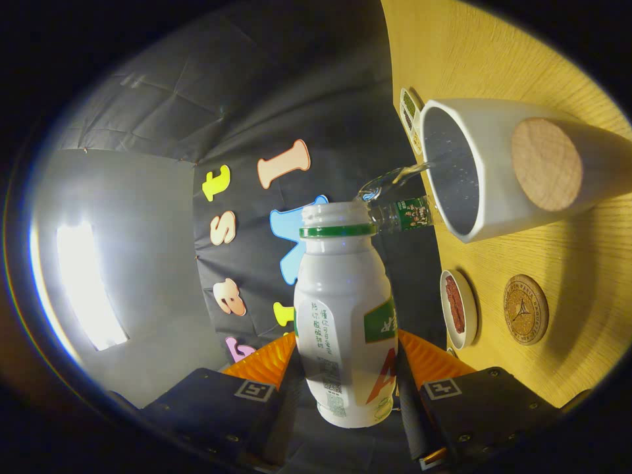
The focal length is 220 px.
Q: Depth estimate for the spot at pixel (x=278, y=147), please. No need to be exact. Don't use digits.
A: eight hundred ninety millimetres
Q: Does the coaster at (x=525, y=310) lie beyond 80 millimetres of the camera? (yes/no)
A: yes
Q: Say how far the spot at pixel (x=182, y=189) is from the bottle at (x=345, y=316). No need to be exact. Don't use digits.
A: one thousand seven hundred nineteen millimetres
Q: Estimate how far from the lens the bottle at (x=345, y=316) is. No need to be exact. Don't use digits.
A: eighty-six millimetres
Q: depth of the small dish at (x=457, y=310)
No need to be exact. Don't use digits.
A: two hundred eighty-seven millimetres
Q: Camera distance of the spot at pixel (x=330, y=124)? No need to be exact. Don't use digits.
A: seven hundred eighty-three millimetres
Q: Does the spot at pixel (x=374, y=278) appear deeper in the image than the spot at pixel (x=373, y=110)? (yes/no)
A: no
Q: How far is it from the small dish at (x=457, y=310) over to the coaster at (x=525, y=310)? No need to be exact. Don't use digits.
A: one hundred eighty-four millimetres
